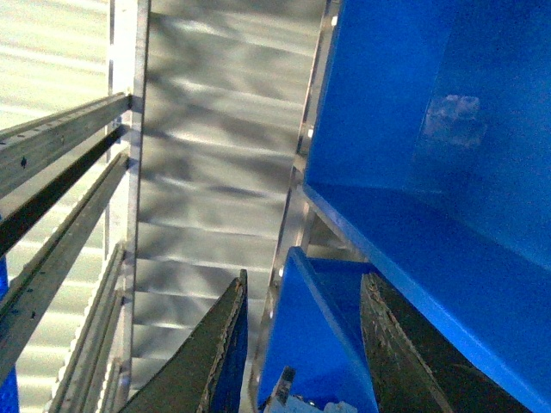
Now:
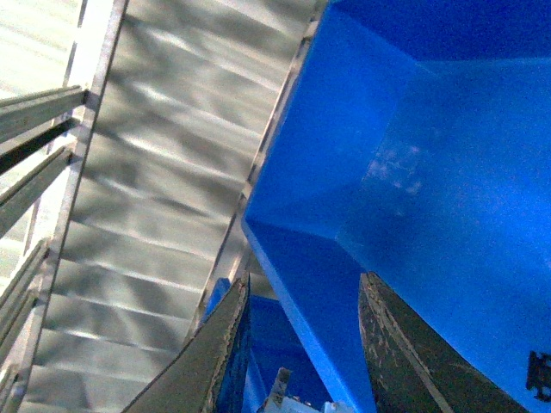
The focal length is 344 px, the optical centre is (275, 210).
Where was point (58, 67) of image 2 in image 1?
[100, 78]
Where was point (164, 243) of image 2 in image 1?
[227, 230]
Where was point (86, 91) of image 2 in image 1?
[130, 96]
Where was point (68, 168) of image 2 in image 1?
[127, 172]
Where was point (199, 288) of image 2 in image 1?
[267, 268]
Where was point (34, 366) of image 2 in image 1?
[133, 358]
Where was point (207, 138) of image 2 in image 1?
[249, 119]
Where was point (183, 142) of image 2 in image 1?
[228, 128]
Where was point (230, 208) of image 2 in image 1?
[284, 185]
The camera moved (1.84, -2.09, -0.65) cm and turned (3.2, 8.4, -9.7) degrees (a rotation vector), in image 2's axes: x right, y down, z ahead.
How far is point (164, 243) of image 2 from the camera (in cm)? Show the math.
In image 1: (227, 230)
Lens distortion: small
With the camera's turn undone = (227, 230) rotated by (-3.2, -8.4, 9.7) degrees = (170, 237)
Shift in x = 170 − 164 = 6 px, too small to triangulate
Depth ≈ 102.1 cm
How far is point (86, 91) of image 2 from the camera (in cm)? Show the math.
In image 1: (130, 96)
Lens distortion: small
With the camera's turn undone = (130, 96) rotated by (-3.2, -8.4, 9.7) degrees = (92, 81)
Shift in y = 81 − 91 = -10 px
Pixels from centre = 81 − 210 = -129 px
Depth = (focal length × move down − pixels from centre × move ahead) / shift = (344 × (-2.09) − (-129) × (-0.65)) / (-10) = (-718.96 − 83.85) / (-10) = -802.81 / (-10) = 80.3 cm
